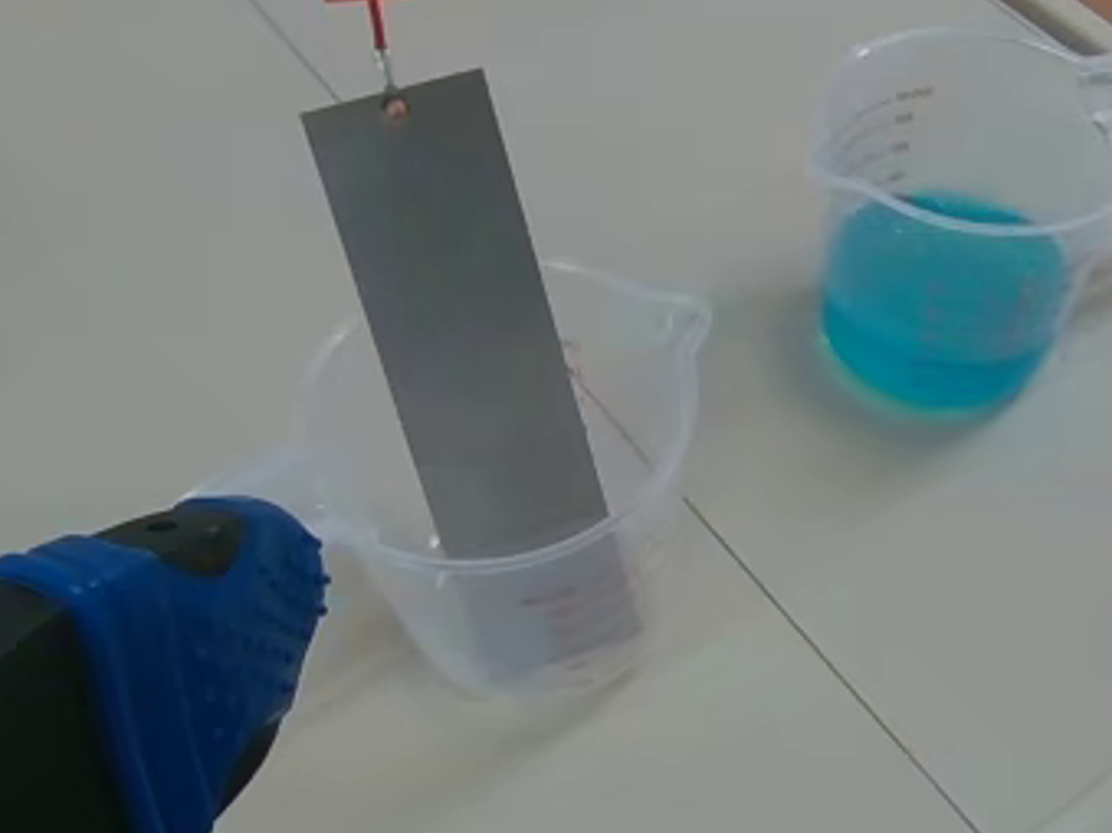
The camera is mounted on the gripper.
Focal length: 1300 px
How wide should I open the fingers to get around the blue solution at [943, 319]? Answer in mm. 73mm.
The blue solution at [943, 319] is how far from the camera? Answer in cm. 37.4cm.
